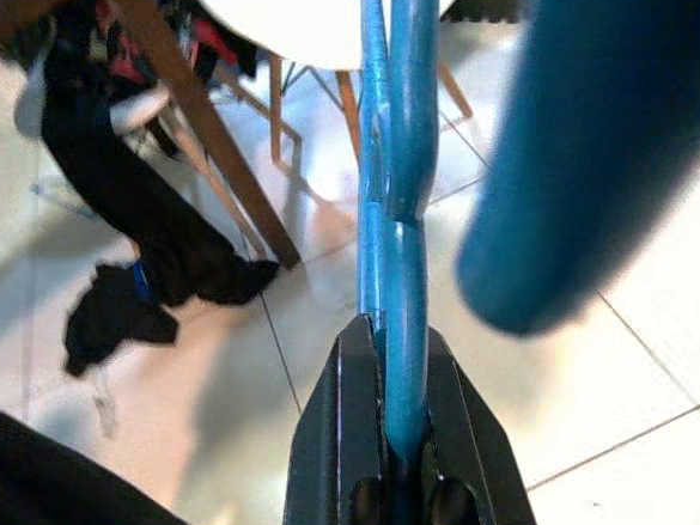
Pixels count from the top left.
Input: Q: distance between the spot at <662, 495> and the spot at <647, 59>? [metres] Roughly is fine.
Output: Close to 0.87 metres.
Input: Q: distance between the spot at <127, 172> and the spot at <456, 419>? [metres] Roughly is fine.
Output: Close to 0.95 metres.
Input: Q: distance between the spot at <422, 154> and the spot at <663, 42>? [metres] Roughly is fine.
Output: Close to 0.03 metres.
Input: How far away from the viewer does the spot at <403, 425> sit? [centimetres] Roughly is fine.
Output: That's 7 centimetres.
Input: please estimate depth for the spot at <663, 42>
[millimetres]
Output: About 62 millimetres.
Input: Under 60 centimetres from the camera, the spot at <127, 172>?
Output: no
